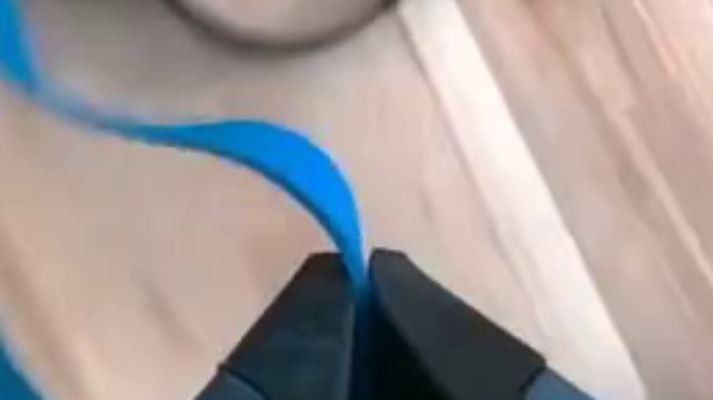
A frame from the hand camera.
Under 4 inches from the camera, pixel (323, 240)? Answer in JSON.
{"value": false}

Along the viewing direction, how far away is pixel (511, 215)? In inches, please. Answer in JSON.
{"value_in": 6.5}

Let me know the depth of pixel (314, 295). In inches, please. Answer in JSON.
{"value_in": 3.6}

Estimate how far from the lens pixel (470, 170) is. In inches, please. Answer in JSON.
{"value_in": 6.4}

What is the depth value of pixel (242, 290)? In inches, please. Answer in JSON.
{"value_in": 6.2}

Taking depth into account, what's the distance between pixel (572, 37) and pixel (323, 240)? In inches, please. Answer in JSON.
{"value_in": 2.3}

